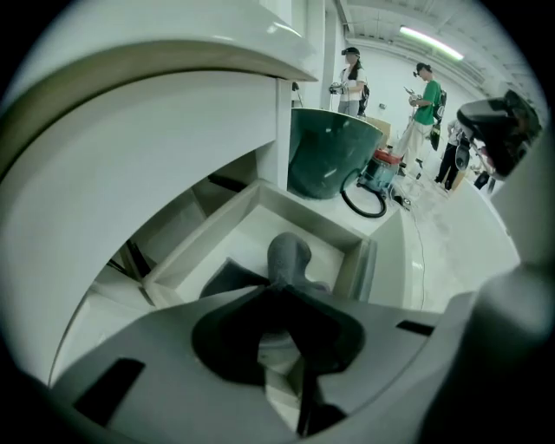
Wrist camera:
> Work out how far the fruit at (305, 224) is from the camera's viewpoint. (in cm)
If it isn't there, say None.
None
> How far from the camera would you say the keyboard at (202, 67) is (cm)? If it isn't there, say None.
None
